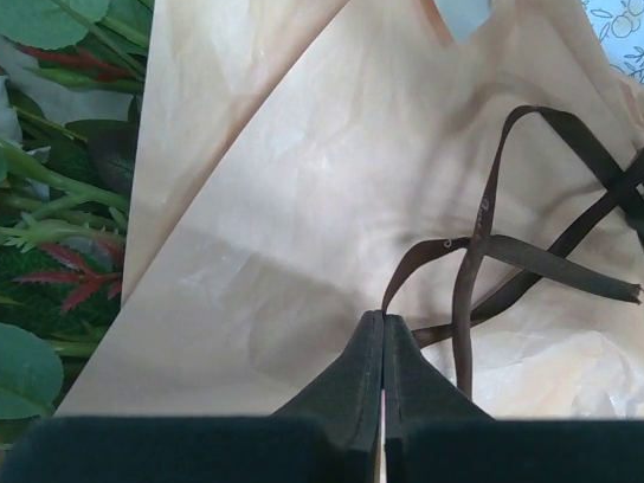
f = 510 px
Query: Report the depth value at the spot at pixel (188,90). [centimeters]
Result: Approx. 16 cm.
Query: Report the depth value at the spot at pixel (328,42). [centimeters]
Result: Approx. 17 cm.
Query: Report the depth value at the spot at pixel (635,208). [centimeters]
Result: Approx. 19 cm.
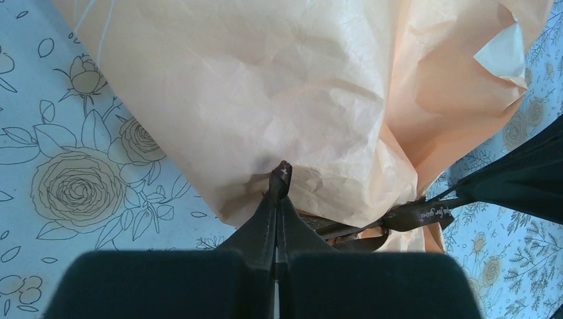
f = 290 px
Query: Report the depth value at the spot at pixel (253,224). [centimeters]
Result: Approx. 10 cm.
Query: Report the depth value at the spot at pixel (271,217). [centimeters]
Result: Approx. 11 cm.
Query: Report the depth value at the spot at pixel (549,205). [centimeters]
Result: Approx. 21 cm.
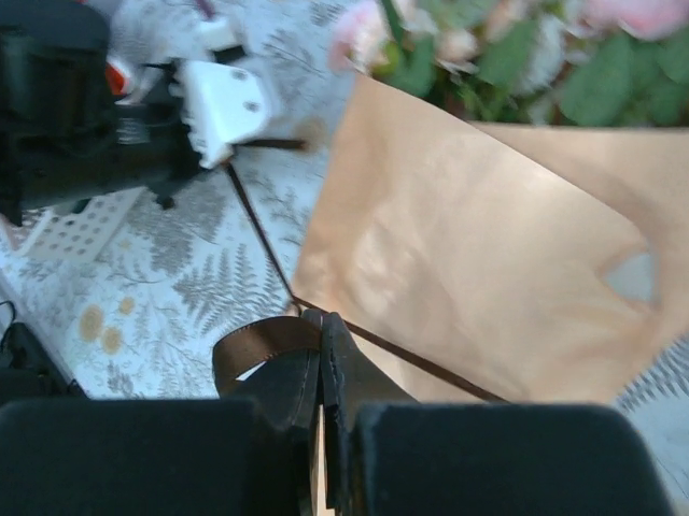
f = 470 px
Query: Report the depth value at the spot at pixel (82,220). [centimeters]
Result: Approx. 45 cm.
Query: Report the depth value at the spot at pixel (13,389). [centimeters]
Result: Approx. 44 cm.
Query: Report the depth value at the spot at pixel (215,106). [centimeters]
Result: Approx. 27 cm.
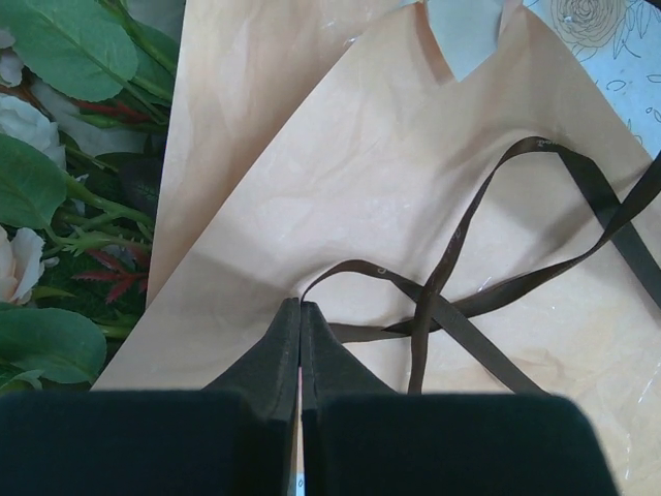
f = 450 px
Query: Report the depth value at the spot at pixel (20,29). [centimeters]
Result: Approx. 15 cm.
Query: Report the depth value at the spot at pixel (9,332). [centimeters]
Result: Approx. 12 cm.
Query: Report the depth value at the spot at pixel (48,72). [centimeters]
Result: Approx. 16 cm.
